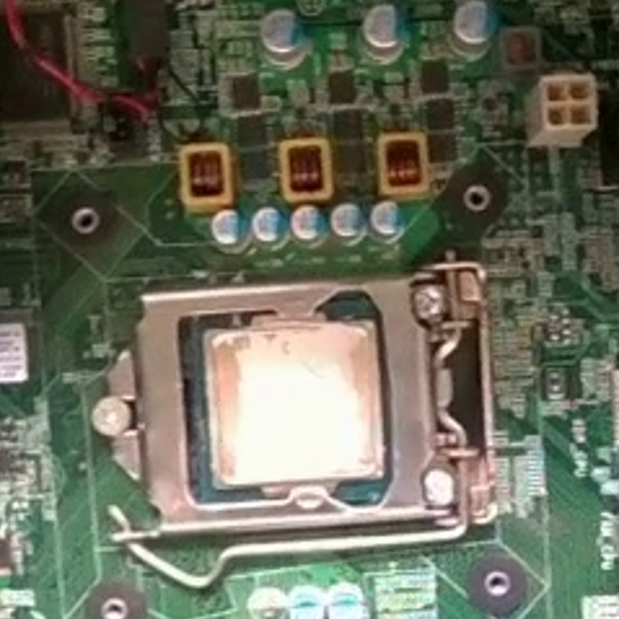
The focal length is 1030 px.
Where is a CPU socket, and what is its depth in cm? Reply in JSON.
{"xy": [288, 418], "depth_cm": 19.3}
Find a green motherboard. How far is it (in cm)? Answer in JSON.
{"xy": [288, 340], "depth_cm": 19.2}
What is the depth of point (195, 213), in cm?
19.5
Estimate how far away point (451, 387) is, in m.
0.197
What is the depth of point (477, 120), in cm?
19.6
